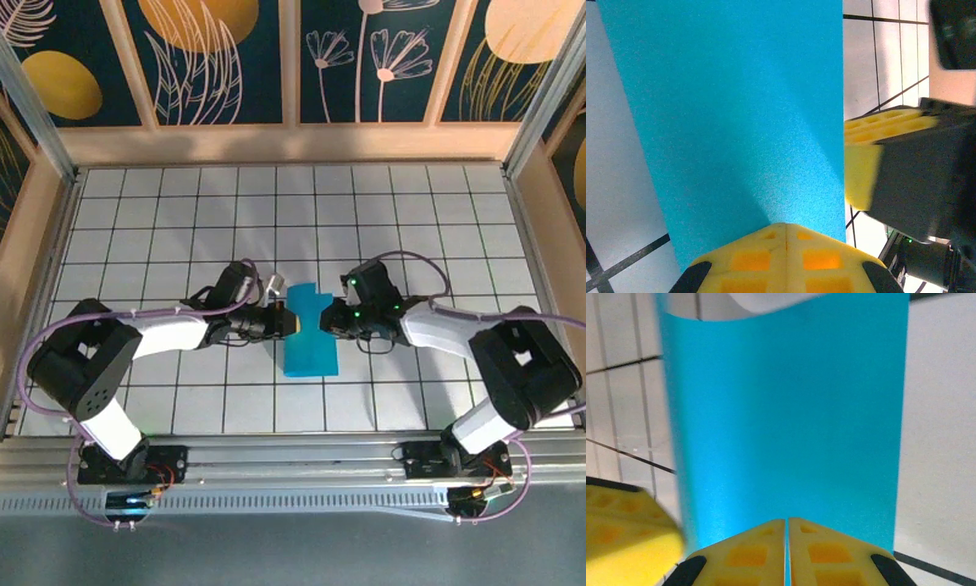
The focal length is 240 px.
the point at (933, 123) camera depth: 11 centimetres
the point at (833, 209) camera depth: 11 centimetres
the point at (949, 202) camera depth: 11 centimetres
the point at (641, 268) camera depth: 10 centimetres
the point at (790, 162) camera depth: 9 centimetres
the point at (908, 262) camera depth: 37 centimetres
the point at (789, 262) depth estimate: 6 centimetres
